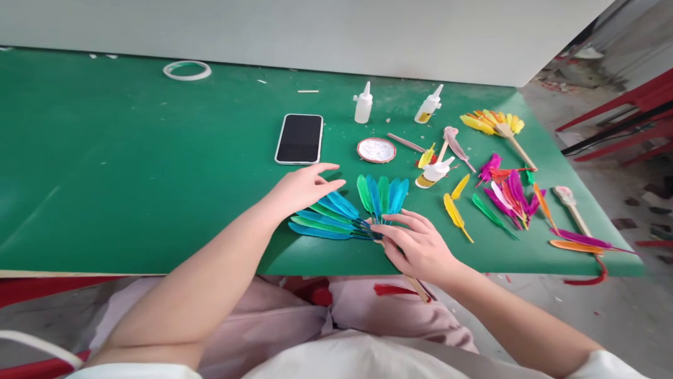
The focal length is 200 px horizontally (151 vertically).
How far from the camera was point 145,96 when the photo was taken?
450 millimetres

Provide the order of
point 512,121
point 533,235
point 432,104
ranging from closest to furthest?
point 533,235 < point 432,104 < point 512,121

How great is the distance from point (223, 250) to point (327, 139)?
0.288 meters

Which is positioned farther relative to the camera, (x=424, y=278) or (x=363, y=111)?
(x=363, y=111)

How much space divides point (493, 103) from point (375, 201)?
483 mm

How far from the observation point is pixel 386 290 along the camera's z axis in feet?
1.016

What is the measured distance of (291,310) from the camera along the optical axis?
351 mm

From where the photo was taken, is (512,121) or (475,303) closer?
(475,303)

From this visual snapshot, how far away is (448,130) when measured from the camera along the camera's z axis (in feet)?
1.295

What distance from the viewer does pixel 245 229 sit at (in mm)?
222

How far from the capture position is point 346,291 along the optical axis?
331 millimetres

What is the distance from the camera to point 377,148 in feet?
1.229

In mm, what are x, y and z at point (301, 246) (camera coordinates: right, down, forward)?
(-48, 103, 285)

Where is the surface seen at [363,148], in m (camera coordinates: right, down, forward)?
(0.053, -0.105, 0.373)

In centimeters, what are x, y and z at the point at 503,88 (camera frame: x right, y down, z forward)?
(46.0, -37.0, 49.1)

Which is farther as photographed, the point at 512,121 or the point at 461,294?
the point at 512,121

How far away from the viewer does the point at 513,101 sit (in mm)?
461

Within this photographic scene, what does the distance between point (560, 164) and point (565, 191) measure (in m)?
0.086

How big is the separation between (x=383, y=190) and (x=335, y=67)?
468mm

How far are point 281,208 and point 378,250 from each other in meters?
0.160

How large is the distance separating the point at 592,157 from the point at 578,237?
169.8cm

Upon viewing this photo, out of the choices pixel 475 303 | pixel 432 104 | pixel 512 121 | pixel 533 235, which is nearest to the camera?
pixel 475 303

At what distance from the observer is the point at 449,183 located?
13.50 inches
